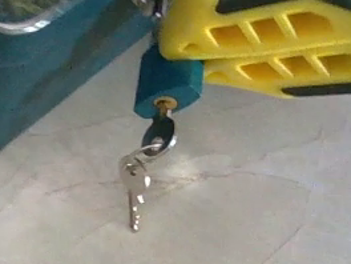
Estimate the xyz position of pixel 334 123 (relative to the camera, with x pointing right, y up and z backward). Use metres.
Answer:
(0.074, 0.004, -0.264)

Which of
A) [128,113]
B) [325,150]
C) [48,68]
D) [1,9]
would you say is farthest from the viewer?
[325,150]

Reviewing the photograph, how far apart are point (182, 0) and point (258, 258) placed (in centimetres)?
10.4

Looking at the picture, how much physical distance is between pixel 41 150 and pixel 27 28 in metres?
0.077

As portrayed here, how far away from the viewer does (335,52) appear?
0.149 metres

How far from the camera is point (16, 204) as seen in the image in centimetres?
17.6

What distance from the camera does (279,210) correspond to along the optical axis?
223 millimetres

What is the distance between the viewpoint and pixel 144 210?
19.6 centimetres

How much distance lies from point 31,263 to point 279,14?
0.108m

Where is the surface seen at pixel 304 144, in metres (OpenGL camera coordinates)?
(0.056, -0.006, -0.248)

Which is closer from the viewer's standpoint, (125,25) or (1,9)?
(1,9)

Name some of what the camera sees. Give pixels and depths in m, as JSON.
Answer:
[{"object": "tiny light-blue padlock", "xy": [168, 78], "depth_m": 0.169}]

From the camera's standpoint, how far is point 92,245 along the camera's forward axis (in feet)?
0.591

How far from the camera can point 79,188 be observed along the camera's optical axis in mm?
189

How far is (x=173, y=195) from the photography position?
0.205 meters

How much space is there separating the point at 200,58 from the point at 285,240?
0.091 m

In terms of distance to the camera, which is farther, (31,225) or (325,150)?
(325,150)

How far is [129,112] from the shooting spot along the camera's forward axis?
0.710ft
